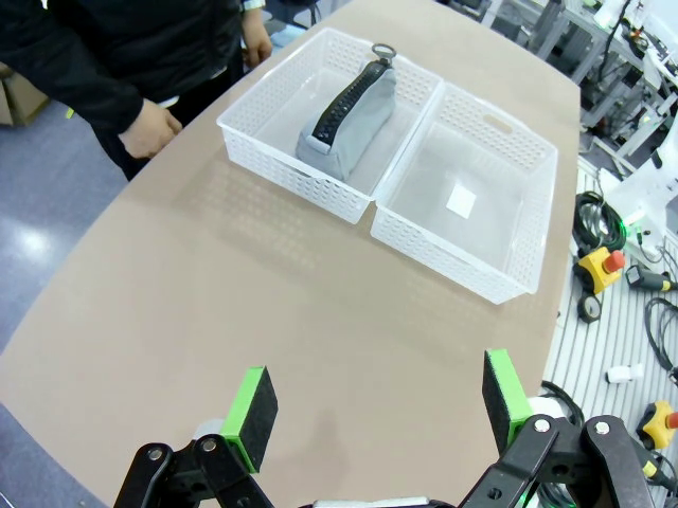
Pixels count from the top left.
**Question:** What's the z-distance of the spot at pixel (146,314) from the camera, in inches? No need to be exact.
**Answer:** roughly 15 inches

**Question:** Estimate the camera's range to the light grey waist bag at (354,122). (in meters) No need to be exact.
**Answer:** roughly 0.48 meters

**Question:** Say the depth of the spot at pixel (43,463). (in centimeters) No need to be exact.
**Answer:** roughly 92 centimeters

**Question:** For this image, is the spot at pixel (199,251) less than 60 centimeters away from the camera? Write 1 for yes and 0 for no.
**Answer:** 1

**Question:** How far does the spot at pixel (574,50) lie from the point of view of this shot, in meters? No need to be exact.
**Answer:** roughly 2.34 meters

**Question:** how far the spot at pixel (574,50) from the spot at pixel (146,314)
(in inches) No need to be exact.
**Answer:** roughly 132 inches

